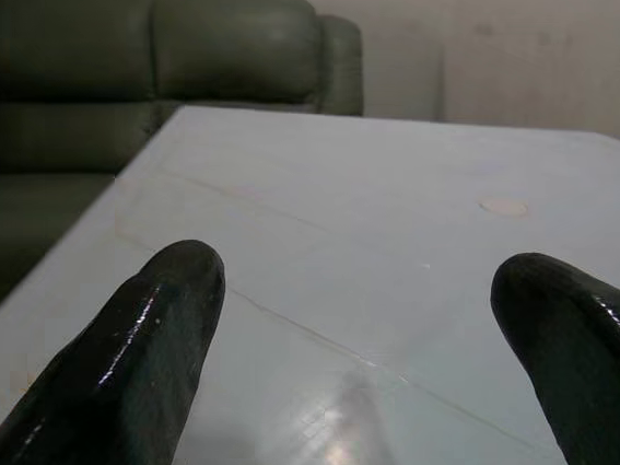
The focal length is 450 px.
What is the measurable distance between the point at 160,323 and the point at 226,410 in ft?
0.483

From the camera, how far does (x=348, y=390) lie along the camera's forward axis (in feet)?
0.709

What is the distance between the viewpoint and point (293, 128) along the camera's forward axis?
0.804m

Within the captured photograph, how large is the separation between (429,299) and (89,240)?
24.7 centimetres

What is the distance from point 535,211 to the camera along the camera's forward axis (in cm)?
43.2

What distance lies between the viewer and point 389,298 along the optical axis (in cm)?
28.7

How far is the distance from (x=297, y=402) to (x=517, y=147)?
2.177 ft

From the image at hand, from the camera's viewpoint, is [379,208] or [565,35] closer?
[379,208]

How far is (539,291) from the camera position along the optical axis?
0.083 meters

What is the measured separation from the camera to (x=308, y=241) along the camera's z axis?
1.156 feet

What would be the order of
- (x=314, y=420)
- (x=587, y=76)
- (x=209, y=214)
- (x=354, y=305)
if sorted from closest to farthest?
(x=314, y=420), (x=354, y=305), (x=209, y=214), (x=587, y=76)

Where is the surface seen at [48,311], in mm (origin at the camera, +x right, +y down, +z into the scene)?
(-147, 44, 257)

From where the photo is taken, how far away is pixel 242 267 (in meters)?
0.312

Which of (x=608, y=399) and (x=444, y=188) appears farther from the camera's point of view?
(x=444, y=188)

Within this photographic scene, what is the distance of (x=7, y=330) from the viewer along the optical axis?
0.788 ft

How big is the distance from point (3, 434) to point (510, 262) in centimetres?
9.2

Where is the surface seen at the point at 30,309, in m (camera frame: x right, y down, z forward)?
(-0.157, 0.043, 0.258)

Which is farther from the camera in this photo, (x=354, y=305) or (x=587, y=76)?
(x=587, y=76)

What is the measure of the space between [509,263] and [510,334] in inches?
0.61

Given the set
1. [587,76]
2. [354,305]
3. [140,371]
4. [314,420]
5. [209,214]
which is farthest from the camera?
[587,76]

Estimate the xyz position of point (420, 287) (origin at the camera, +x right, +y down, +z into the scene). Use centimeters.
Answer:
(7.5, 3.7, 30.1)

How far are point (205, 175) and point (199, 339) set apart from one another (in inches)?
15.80

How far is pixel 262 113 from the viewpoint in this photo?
0.854 metres
